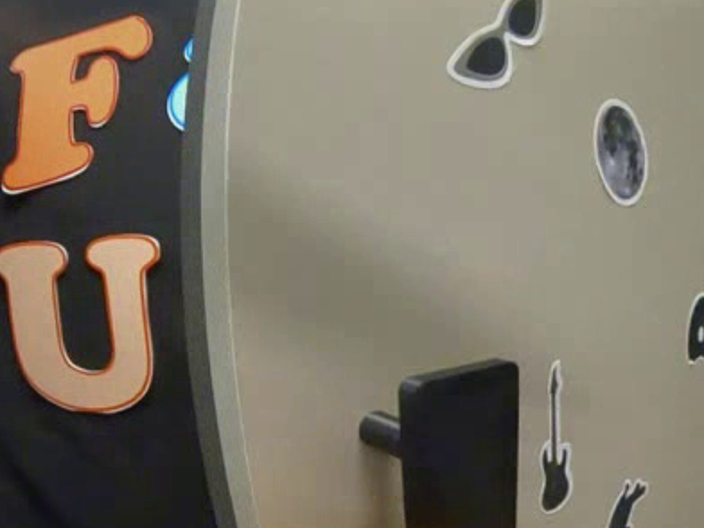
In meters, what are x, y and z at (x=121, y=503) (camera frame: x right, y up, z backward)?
(-0.351, -0.374, -0.740)

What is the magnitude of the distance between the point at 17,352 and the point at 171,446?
28.3cm

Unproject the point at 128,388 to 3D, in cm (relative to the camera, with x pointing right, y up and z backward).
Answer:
(-30.7, -17.9, -73.8)

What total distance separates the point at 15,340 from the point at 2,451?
0.665ft

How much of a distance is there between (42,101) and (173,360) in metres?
0.477

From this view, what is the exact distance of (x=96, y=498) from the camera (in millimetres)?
743

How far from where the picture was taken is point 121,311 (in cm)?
73.8

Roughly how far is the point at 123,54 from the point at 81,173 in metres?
0.198

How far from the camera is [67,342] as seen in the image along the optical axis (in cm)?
74.5

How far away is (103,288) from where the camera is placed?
2.430ft

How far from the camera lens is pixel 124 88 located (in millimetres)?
747

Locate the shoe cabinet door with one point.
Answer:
(424, 203)

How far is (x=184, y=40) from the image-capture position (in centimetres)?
74.6

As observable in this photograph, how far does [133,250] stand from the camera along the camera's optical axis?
2.420ft

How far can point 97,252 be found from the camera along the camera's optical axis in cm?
74.2
